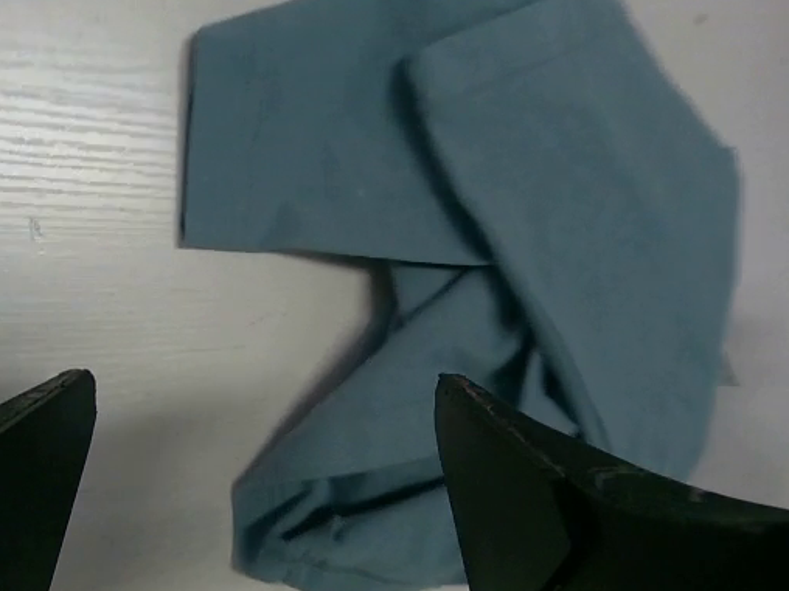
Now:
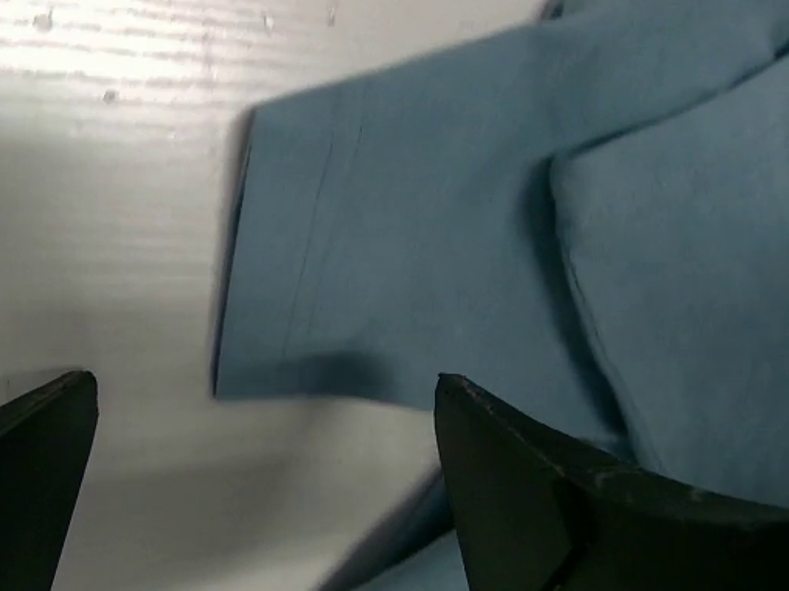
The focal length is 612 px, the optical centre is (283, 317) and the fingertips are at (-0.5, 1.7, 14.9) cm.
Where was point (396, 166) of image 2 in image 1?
[300, 70]
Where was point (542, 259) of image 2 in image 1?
[410, 133]
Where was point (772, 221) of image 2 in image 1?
[561, 97]
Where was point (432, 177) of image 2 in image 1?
[325, 78]
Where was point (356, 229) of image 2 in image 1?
[277, 118]
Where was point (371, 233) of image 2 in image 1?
[288, 120]
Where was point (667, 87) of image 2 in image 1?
[470, 9]
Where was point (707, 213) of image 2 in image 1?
[516, 91]
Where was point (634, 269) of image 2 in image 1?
[475, 132]
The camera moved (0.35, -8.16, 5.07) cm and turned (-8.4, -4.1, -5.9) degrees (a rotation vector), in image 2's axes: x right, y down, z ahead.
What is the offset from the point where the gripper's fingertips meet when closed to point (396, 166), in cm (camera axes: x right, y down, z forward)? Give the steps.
Same point in image 1: (300, 70)
Lens distortion: small
Corrected for the turn = (300, 70) rotated by (8.4, 4.1, 5.9) degrees = (379, -38)
Parallax in y = -38 - 166 = -204 px
Pixels from centre = -38 - 317 = -355 px
Depth = (focal length * move down - pixels from centre * move ahead) / parallax = (612 * (-8.16) - (-355) * 5.07) / (-204) = (-4993.92 - (-1799.85)) / (-204) = -3194.07 / (-204) = 15.7 cm
Right of the camera = (x - centre x) * depth / focal length = (396 - 283) * 15.7 / 612 = 2.9 cm
Down from the camera = (y - centre y) * depth / focal length = (166 - 317) * 15.7 / 612 = -3.9 cm
Offset = (right, down, depth) - fingertips = (2.9, -3.9, 15.7) - (-0.5, 1.7, 14.9) = (3.4, -5.6, 0.8) cm
Would the fingertips close on that exact spot? no
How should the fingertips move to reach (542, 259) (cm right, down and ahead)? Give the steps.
Same point in image 1: (410, 133)
Lens distortion: small
Corrected for the turn = (410, 133) rotated by (8.4, 4.1, 5.9) degrees = (490, 43)
Parallax in y = 43 - 259 = -216 px
Pixels from centre = 43 - 317 = -274 px
Depth = (focal length * move down - pixels from centre * move ahead) / parallax = (612 * (-8.16) - (-274) * 5.07) / (-216) = (-4993.92 - (-1389.18)) / (-216) = -3604.74 / (-216) = 16.7 cm
Right of the camera = (x - centre x) * depth / focal length = (542 - 283) * 16.7 / 612 = 7.1 cm
Down from the camera = (y - centre y) * depth / focal length = (259 - 317) * 16.7 / 612 = -1.6 cm
Offset = (right, down, depth) - fingertips = (7.1, -1.6, 16.7) - (-0.5, 1.7, 14.9) = (7.6, -3.3, 1.8) cm
Would the fingertips close on that exact spot? no
